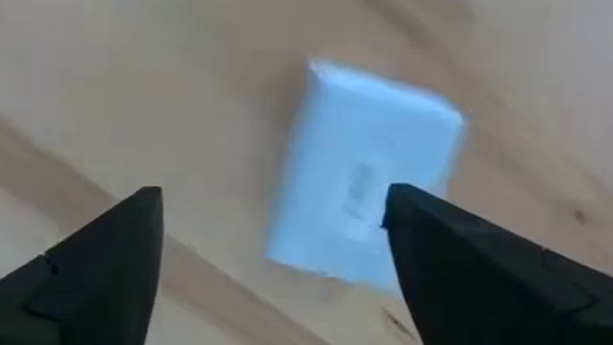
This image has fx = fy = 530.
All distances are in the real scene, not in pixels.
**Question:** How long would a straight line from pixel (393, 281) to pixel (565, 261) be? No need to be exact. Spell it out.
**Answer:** Eighty-nine millimetres.

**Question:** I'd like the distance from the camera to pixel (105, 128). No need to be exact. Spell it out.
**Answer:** One hundred fifty-two millimetres.

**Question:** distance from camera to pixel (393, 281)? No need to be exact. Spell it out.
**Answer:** One hundred sixty-six millimetres.

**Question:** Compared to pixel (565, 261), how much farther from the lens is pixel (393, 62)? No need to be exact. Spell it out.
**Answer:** Seventy-two millimetres.

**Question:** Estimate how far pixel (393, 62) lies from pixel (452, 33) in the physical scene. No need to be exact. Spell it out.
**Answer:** Seventeen millimetres.

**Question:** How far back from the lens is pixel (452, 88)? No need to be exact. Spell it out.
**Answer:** One hundred fifty-six millimetres.

